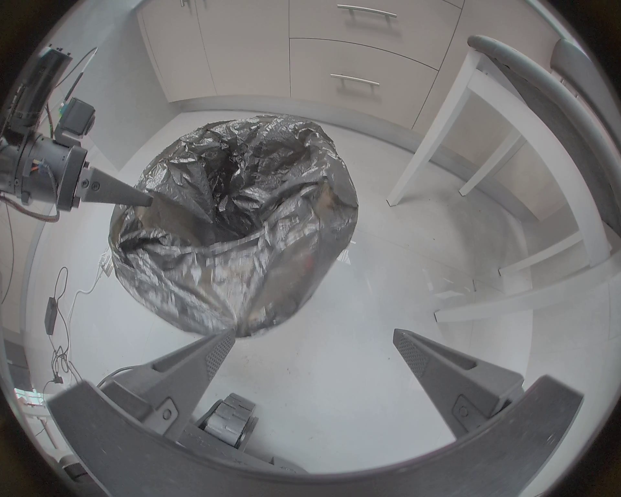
Q1. Say which is more distant from the camera: the spot at pixel (374, 215) or the spot at pixel (412, 353).
A1. the spot at pixel (374, 215)

Q2. The spot at pixel (310, 116) — depth?
A2. 60 centimetres

Q3. Need depth of the spot at pixel (358, 137) from the camera.
A3. 58 centimetres

Q4. how far apart the spot at pixel (218, 146) and the spot at pixel (461, 300)
A4. 64 centimetres

Q5. From the spot at pixel (177, 160), how far is the spot at pixel (310, 116)?
A5. 65 centimetres

Q6. So is the spot at pixel (177, 160) further from the camera than 37 centimetres, would you say? Return a boolean.
A6. false

Q7. What's the z-distance of the spot at pixel (461, 300) from the camera?
A7. 36 centimetres

Q8. The spot at pixel (218, 146) — depth?
A8. 20 centimetres

